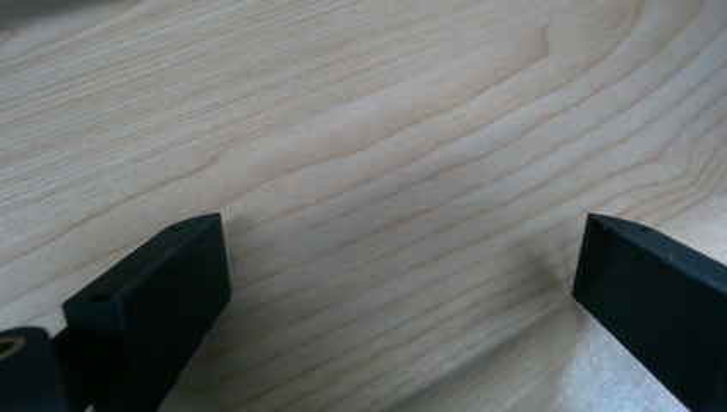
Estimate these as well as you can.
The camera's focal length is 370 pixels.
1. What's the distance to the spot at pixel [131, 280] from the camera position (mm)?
64 millimeters.
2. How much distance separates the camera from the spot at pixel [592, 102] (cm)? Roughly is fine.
Approximately 16 centimeters.
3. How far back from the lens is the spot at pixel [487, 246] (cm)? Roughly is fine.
13 centimeters.
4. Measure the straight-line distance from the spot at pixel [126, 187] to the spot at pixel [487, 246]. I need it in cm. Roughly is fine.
Looks like 13 centimeters.
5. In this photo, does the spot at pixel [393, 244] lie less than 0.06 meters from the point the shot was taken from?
No.
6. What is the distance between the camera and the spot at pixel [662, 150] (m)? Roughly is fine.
Looks like 0.15 meters.
